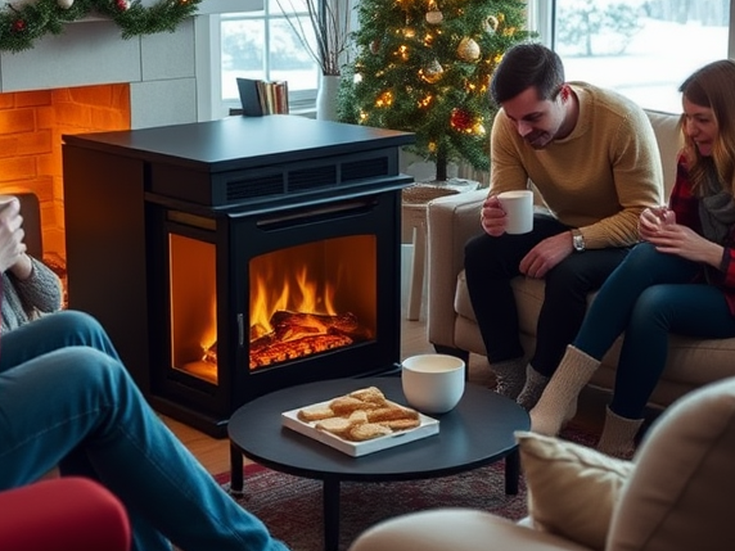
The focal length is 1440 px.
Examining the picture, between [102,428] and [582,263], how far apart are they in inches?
68.9

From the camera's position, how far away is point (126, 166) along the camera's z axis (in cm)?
386

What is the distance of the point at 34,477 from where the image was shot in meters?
2.21

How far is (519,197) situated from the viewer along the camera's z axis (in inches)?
140

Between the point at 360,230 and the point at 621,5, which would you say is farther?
the point at 621,5

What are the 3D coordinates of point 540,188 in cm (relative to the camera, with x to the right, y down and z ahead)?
(48, -24, 397)

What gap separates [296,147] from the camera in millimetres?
3779

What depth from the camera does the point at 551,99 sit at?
372cm

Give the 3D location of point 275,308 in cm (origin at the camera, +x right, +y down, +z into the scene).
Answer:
(-26, 9, 405)

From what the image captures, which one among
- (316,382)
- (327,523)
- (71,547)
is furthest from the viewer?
(316,382)

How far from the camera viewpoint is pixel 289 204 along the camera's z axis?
12.3 feet

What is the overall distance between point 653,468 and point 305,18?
177 inches

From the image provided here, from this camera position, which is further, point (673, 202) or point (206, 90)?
point (206, 90)

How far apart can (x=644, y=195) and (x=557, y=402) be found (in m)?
0.62

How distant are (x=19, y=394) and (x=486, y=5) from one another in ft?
11.2

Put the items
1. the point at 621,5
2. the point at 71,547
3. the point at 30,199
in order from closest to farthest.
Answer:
the point at 71,547 → the point at 30,199 → the point at 621,5

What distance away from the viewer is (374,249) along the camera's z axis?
401 centimetres

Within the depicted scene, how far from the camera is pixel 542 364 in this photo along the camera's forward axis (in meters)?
3.74

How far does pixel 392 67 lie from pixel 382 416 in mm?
2474

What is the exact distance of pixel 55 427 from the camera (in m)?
2.22

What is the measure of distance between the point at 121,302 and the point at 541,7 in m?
2.51

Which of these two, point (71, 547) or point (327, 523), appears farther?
point (327, 523)

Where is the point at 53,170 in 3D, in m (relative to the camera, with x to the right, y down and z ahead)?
(-1.14, -0.38, 5.15)
